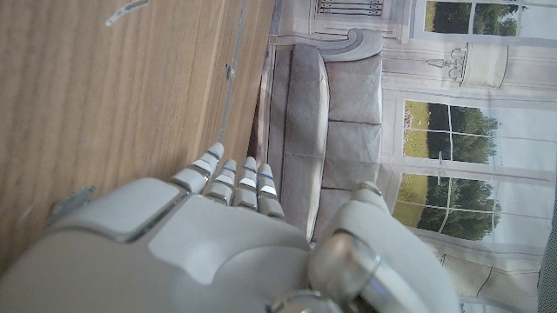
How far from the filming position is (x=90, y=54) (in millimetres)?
96

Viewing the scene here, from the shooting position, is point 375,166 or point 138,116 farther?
point 375,166

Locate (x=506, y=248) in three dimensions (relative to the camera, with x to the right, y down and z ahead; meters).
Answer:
(0.625, 0.218, 0.537)

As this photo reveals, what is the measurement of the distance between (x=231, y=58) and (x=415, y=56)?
0.554 metres

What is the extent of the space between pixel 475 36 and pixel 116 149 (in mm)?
850

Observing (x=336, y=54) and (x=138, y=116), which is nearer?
(x=138, y=116)

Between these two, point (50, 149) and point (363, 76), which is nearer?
point (50, 149)

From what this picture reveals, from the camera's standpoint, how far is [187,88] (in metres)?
0.190

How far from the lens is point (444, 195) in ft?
1.733

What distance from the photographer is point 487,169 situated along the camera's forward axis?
0.528 meters

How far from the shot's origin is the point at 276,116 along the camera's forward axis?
57.2 cm

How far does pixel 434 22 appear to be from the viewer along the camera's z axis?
0.558 m

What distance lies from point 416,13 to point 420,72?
159 mm

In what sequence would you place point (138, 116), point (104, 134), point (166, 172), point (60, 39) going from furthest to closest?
point (166, 172)
point (138, 116)
point (104, 134)
point (60, 39)

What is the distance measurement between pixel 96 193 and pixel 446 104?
2.454ft

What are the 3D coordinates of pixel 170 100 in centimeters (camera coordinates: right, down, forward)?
(-9.5, -5.0, 16.6)

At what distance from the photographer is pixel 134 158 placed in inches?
5.43

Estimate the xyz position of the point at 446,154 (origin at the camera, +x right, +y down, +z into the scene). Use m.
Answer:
(0.454, -0.023, 0.534)

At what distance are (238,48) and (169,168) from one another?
0.227 meters

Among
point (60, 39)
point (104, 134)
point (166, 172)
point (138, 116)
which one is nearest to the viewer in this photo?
point (60, 39)

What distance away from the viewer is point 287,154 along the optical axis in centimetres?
58.7

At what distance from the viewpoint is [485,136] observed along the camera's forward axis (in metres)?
0.537

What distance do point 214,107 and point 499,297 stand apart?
885 millimetres
